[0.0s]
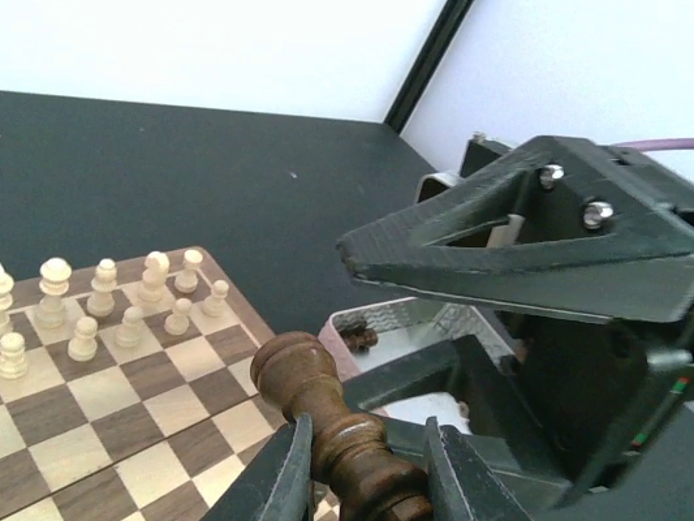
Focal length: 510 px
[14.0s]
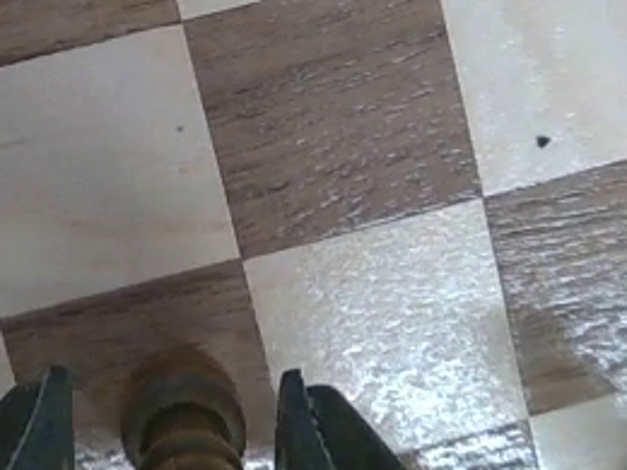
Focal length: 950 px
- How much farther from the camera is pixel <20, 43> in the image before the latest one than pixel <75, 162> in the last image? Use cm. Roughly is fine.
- 42 centimetres
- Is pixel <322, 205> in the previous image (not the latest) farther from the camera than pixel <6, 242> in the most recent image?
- yes
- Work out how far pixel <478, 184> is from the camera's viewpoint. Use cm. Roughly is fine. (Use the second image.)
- about 12 centimetres
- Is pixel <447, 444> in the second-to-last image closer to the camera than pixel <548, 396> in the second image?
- yes
